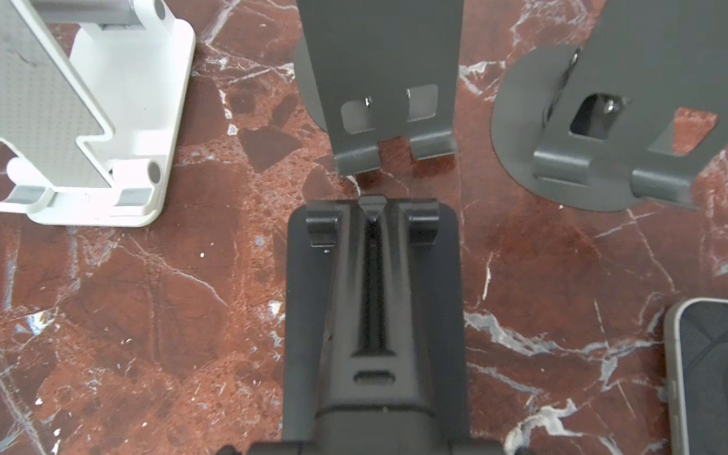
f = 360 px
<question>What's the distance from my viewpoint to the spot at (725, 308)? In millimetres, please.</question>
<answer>The depth is 139 millimetres.</answer>
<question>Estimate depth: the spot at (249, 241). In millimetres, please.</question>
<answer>Around 172 millimetres.</answer>
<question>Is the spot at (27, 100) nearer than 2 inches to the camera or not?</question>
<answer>no</answer>
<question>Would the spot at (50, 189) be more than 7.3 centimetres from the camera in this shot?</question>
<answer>yes</answer>
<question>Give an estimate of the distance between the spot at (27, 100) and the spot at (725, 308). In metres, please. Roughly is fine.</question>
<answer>Around 0.27 metres.</answer>
